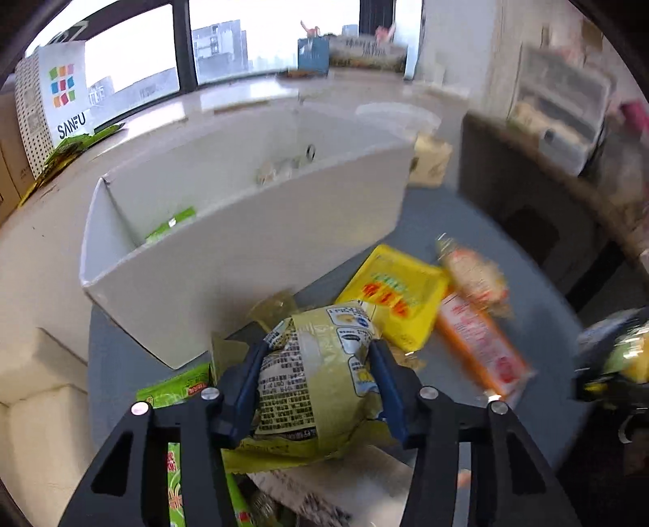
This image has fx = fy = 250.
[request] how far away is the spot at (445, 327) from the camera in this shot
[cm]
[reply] 19.9 centimetres, roughly.
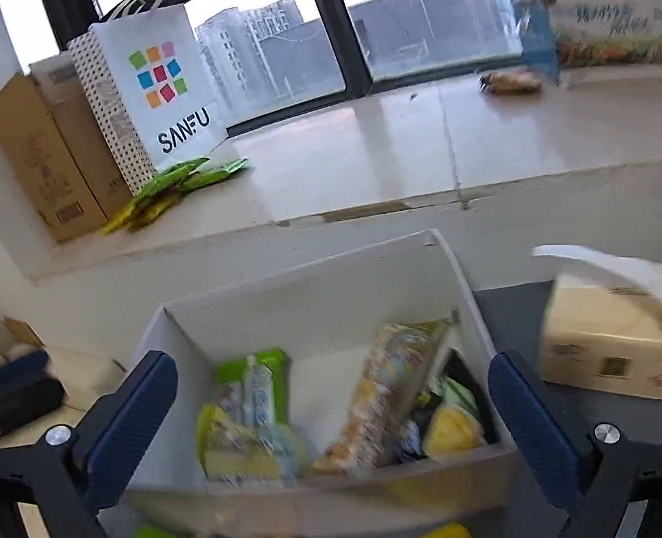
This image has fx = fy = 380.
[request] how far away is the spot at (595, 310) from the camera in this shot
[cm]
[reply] 22.9 centimetres, roughly.
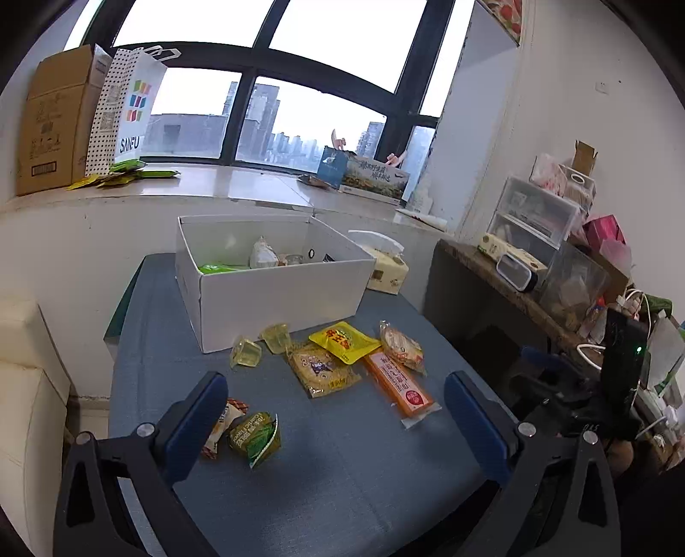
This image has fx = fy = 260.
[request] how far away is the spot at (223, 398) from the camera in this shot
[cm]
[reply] 9.8 centimetres, roughly.
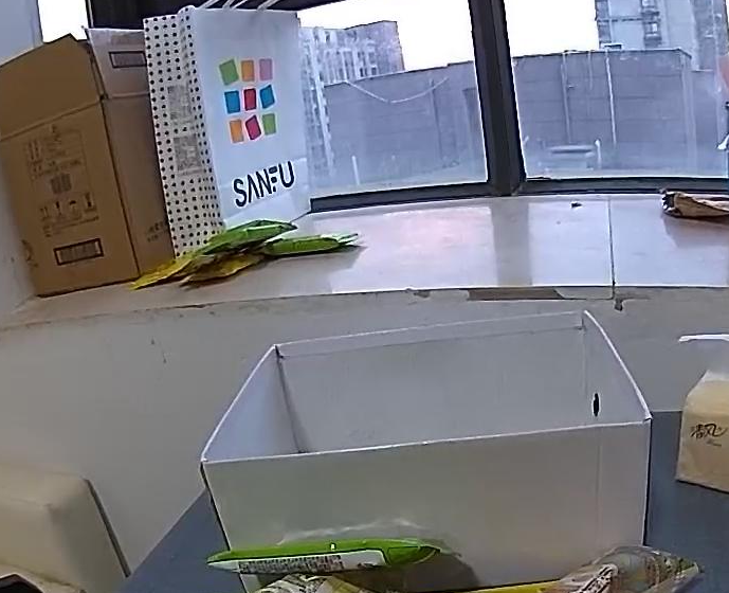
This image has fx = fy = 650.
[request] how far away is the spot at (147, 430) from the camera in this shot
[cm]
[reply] 84.2 centimetres, roughly.
